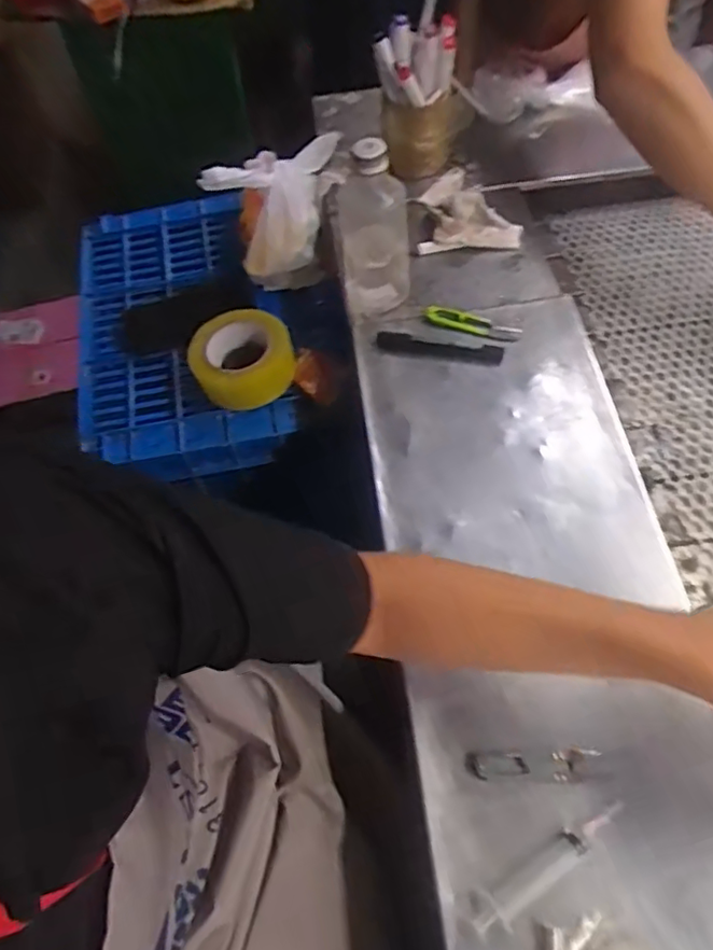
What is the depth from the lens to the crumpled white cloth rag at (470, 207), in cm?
72.4
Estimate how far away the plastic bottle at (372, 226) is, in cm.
60.9
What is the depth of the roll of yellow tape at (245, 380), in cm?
75.6
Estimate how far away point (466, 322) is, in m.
0.652
